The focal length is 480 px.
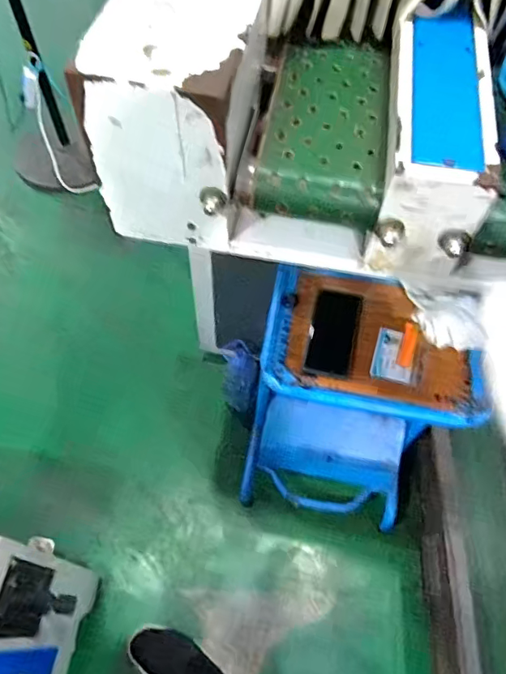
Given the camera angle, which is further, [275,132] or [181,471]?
[181,471]

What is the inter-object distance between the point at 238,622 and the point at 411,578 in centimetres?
42.3

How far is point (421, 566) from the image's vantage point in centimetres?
113.9

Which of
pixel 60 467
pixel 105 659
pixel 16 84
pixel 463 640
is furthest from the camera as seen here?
pixel 16 84

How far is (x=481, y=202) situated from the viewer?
0.471 m

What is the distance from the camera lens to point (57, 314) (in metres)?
1.307

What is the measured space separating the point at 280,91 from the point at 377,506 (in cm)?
103.7

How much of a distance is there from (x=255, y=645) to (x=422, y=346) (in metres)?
0.799

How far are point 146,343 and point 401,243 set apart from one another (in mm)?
959

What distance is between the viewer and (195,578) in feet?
3.828

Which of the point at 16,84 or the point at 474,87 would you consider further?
the point at 16,84

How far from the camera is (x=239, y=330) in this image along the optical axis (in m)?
1.260

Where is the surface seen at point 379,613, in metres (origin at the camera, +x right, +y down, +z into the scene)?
(0.290, 0.636, 1.113)

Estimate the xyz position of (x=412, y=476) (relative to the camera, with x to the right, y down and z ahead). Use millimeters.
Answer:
(401, 352, 1219)

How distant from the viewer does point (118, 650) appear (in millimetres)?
1071

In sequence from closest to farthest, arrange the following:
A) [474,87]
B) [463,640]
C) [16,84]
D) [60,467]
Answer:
1. [474,87]
2. [463,640]
3. [60,467]
4. [16,84]

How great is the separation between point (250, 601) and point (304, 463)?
13.58 inches

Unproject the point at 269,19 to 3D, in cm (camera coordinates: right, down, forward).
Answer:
(2.0, -38.3, 58.4)

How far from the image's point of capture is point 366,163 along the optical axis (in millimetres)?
521

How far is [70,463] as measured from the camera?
1217 mm

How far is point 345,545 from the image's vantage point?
1207 mm

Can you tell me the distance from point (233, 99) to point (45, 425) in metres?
1.019

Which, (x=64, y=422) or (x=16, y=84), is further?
(x=16, y=84)
